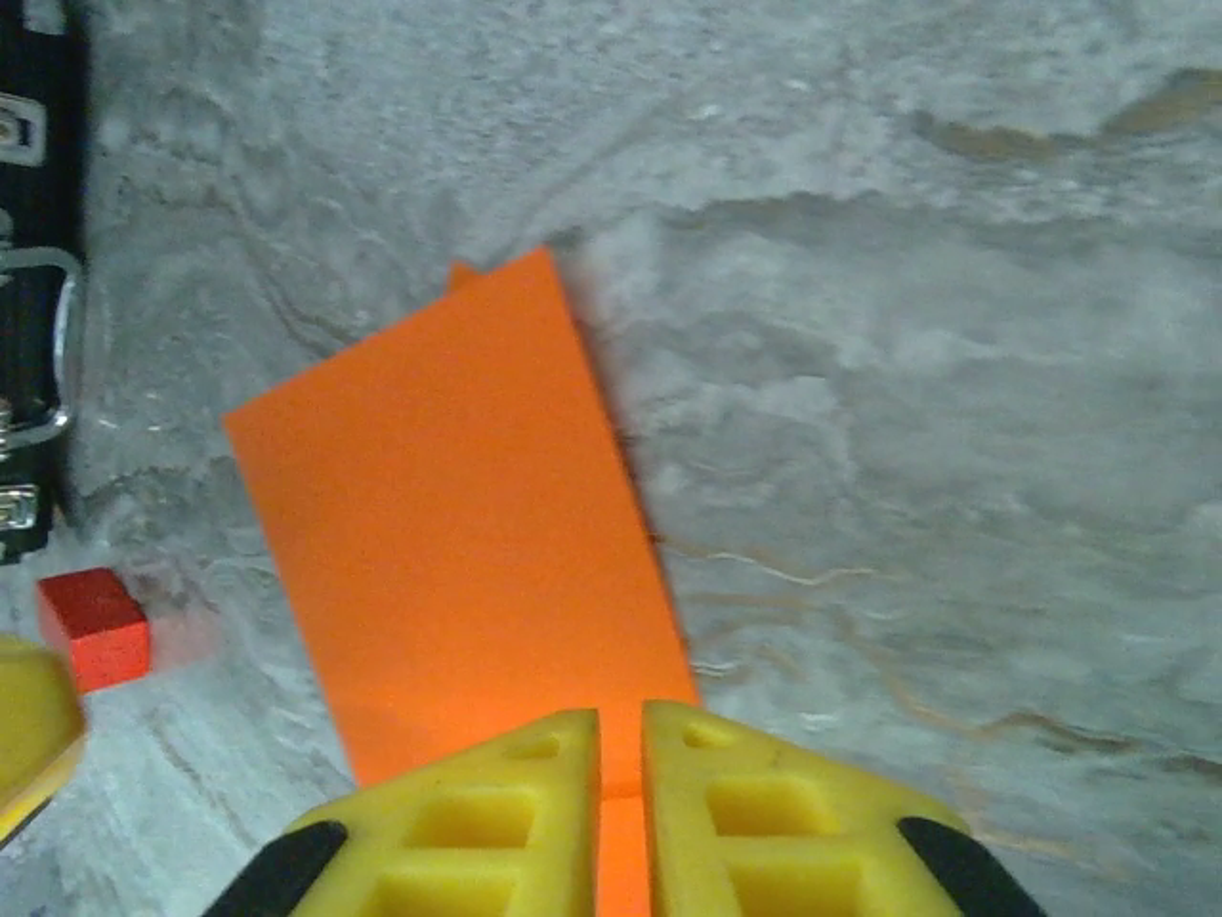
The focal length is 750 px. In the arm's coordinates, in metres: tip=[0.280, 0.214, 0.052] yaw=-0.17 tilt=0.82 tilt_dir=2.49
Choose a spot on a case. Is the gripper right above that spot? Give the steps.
Case: at (29, 287)
Going straight down, the gripper lands at: (773, 663)
Offset right in the image ~ -0.358 m
Offset up in the image ~ 0.095 m
Image right, in the arm's axes = (cos(yaw), sin(yaw)) = (cos(-0.17), sin(-0.17)) = (0.986, -0.169)
Image up, in the arm's axes = (-sin(yaw), cos(yaw)) = (0.169, 0.986)
Move = offset right * image right + offset up * image up = -0.358 * (0.986, -0.169) + 0.095 * (0.169, 0.986) = (-0.337, 0.154) m
Target = tip + move = (0.280, 0.214) + (-0.337, 0.154) = (-0.057, 0.368) m
Length of the move = sqrt((-0.337)**2 + 0.154**2) = 0.371 m
Lined up (within 0.02 m)? 0.371 >= 0.02, so no
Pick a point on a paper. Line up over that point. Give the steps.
Paper: at (461, 518)
Going straight down, the gripper lands at: (773, 663)
Offset right in the image ~ -0.070 m
Offset up in the image ~ 0.017 m
Image right, in the arm's axes = (cos(yaw), sin(yaw)) = (cos(-0.17), sin(-0.17)) = (0.986, -0.169)
Image up, in the arm's axes = (-sin(yaw), cos(yaw)) = (0.169, 0.986)
Move = offset right * image right + offset up * image up = -0.070 * (0.986, -0.169) + 0.017 * (0.169, 0.986) = (-0.066, 0.029) m
Target = tip + move = (0.280, 0.214) + (-0.066, 0.029) = (0.214, 0.243) m
Length of the move = sqrt((-0.066)**2 + 0.029**2) = 0.072 m
Already lined up (within 0.02 m)? 0.072 >= 0.02, so no
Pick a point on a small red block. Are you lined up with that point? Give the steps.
Small red block: at (94, 627)
Going straight down, the gripper lands at: (773, 663)
Offset right in the image ~ -0.324 m
Offset up in the image ~ -0.056 m (measured parallel to the ground, though from here the point appears above the landing spot)
Image right, in the arm's axes = (cos(yaw), sin(yaw)) = (cos(-0.17), sin(-0.17)) = (0.986, -0.169)
Image up, in the arm's axes = (-sin(yaw), cos(yaw)) = (0.169, 0.986)
Move = offset right * image right + offset up * image up = -0.324 * (0.986, -0.169) + (-0.056) * (0.169, 0.986) = (-0.329, 0.000) m
Target = tip + move = (0.280, 0.214) + (-0.329, 0.000) = (-0.049, 0.214) m
Length of the move = sqrt((-0.329)**2 + 0.000**2) = 0.329 m
Lined up (within 0.02 m)? 0.329 >= 0.02, so no
